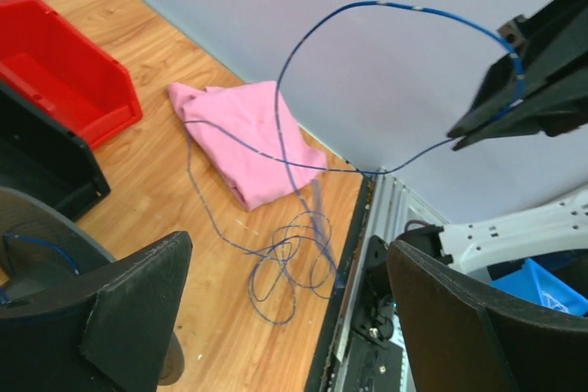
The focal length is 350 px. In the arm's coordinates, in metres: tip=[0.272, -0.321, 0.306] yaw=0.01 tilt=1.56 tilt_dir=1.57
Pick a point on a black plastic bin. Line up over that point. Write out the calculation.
Black plastic bin: pixel (5, 147)
Going straight down, the gripper lands at: (143, 378)
Gap right in the picture ≈ -0.211 m
Gap up in the picture ≈ 0.206 m
Picture right, in the arm's axes = (cos(yaw), sin(yaw)) = (cos(0.01), sin(0.01)) = (1.000, 0.010)
Picture up, in the arm's axes = (-sin(yaw), cos(yaw)) = (-0.010, 1.000)
Move = gap right × picture right + gap up × picture up = -0.211 × (1.000, 0.010) + 0.206 × (-0.010, 1.000) = (-0.213, 0.204) m
New position = tip + move = (0.272, -0.321) + (-0.213, 0.204) = (0.059, -0.117) m
Length of the move = √((-0.213)² + 0.204²) = 0.295 m
Lined up already (within 0.02 m)? 0.295 ≥ 0.02, so no
